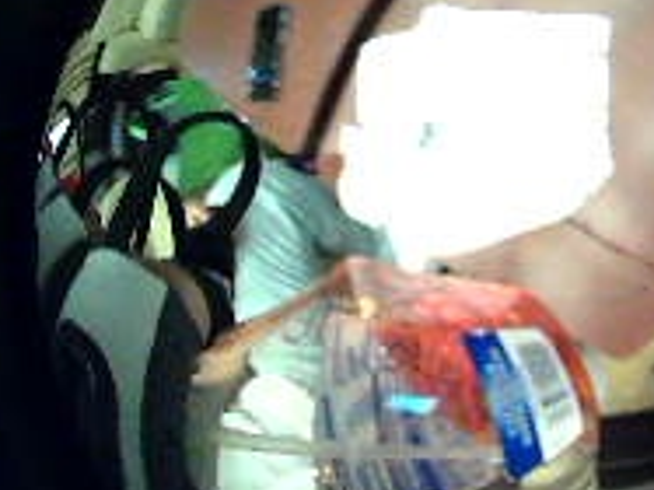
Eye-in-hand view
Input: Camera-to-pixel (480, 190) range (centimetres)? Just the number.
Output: 27.9
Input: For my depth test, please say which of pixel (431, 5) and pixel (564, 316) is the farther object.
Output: pixel (564, 316)
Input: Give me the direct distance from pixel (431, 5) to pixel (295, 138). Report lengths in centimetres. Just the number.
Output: 26.5
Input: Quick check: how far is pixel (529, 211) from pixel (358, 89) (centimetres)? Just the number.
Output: 26.6
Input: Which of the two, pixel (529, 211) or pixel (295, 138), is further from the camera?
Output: pixel (295, 138)
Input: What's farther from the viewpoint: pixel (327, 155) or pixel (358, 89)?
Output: pixel (327, 155)
